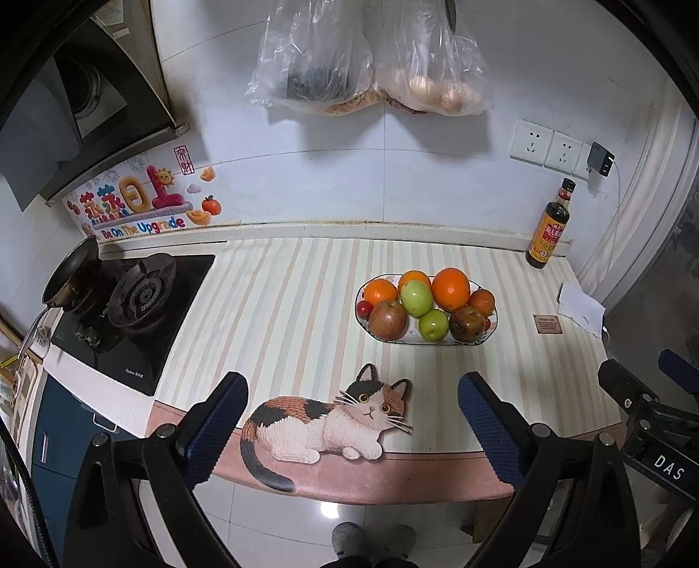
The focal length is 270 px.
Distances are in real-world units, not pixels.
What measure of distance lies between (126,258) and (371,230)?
87.0 centimetres

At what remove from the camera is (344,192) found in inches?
22.39

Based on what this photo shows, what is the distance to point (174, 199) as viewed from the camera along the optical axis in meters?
0.593

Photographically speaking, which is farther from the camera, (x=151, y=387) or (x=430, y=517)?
(x=430, y=517)

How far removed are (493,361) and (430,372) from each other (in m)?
0.125

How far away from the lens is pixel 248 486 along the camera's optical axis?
1.113 ft

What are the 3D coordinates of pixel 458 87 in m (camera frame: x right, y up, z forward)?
(0.156, 0.304, 0.276)

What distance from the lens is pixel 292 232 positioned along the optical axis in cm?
65.8

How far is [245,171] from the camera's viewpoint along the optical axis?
0.533 m

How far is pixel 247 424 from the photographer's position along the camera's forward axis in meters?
0.392

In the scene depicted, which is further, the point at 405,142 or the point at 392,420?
the point at 405,142

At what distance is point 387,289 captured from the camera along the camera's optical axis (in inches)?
19.01

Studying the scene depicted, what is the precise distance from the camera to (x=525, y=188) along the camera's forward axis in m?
0.480

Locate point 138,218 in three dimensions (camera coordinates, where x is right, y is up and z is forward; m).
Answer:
(-0.693, 0.258, 0.644)

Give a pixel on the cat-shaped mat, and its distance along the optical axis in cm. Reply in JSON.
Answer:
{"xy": [323, 422], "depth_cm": 39.5}

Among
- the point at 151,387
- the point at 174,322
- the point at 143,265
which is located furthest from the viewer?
the point at 143,265

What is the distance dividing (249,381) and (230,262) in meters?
0.329

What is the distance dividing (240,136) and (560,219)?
0.726 m
